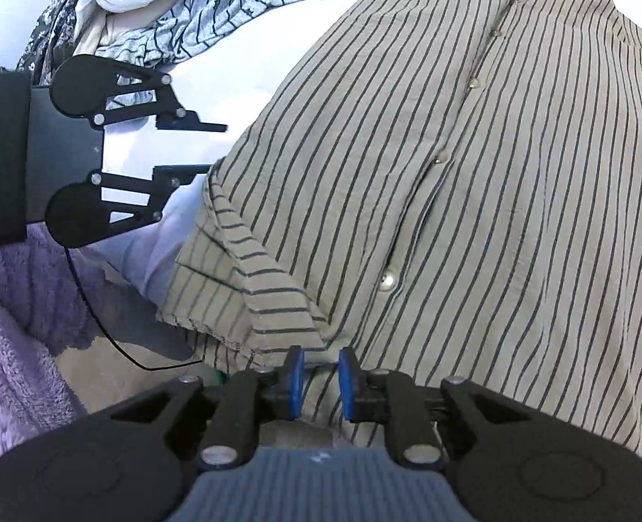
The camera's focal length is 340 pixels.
### Not the pixel distance, the real one: how far is point [253, 63] from point [70, 224]? Report lengths in mm.
I'd say 251 mm.

### Nearer to camera: point [160, 6], or point [573, 64]?
Point [573, 64] sits closer.

### Point [70, 224] and point [253, 63]: how much farther off is the second one? Report lengths in mm.
It's 152 mm farther away.

### In this picture, how far from the camera is point [571, 121]? Report lengths in mm.
Somewhere near 203 mm.

### Estimate the real-world distance between point [520, 28] and point [571, 121]. Report lengths in mm.
145 mm

### Need depth of point [520, 28] from the camera. Report lengths in mm.
Approximately 256 mm.

### depth from camera for point [450, 343]
Report lengths in mm.
Looks like 174 mm.

